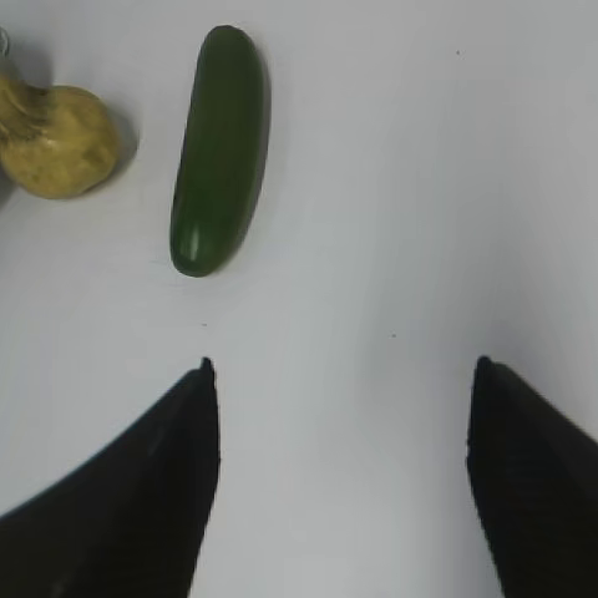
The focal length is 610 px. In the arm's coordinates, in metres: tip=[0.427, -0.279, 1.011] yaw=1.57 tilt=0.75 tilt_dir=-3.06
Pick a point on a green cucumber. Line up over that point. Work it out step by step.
Green cucumber: at (219, 171)
Going straight down, the gripper lands at: (366, 452)
Gap right in the image ≈ -0.086 m
Gap up in the image ≈ 0.165 m
Image right, in the arm's axes = (cos(yaw), sin(yaw)) = (cos(1.57), sin(1.57)) = (0.001, 1.000)
Image up, in the arm's axes = (-sin(yaw), cos(yaw)) = (-1.000, 0.001)
Move = gap right × image right + gap up × image up = -0.086 × (0.001, 1.000) + 0.165 × (-1.000, 0.001) = (-0.165, -0.086) m
Goal = tip + move = (0.427, -0.279) + (-0.165, -0.086) = (0.262, -0.365) m
Distance to move = √((-0.165)² + (-0.086)²) = 0.186 m
Lined up before moving (within 0.02 m)? 0.186 ≥ 0.02, so no
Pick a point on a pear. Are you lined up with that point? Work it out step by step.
Pear: at (54, 136)
Going straight down, the gripper lands at: (366, 452)
Gap right in the image ≈ -0.180 m
Gap up in the image ≈ 0.180 m
Image right, in the arm's axes = (cos(yaw), sin(yaw)) = (cos(1.57), sin(1.57)) = (0.001, 1.000)
Image up, in the arm's axes = (-sin(yaw), cos(yaw)) = (-1.000, 0.001)
Move = gap right × image right + gap up × image up = -0.180 × (0.001, 1.000) + 0.180 × (-1.000, 0.001) = (-0.180, -0.180) m
Goal = tip + move = (0.427, -0.279) + (-0.180, -0.180) = (0.247, -0.459) m
Distance to move = √((-0.180)² + (-0.180)²) = 0.255 m
Lined up (within 0.02 m)? 0.255 ≥ 0.02, so no
